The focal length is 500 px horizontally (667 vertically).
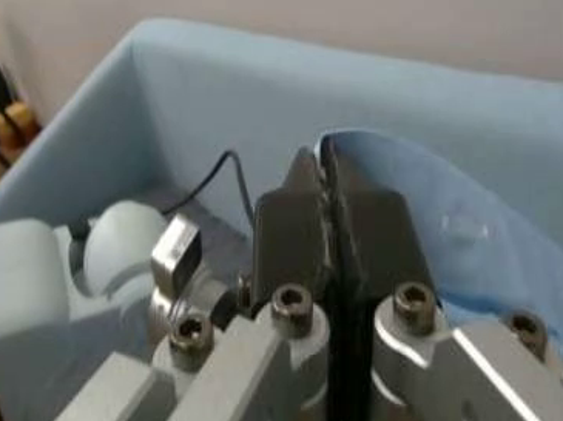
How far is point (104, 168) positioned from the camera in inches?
55.79

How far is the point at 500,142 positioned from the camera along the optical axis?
27.26 inches

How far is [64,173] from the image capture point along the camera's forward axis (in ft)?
4.43

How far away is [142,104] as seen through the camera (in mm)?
1452

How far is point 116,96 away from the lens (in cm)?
140.4

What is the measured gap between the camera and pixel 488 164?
28.13 inches

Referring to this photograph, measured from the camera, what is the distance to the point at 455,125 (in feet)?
2.42
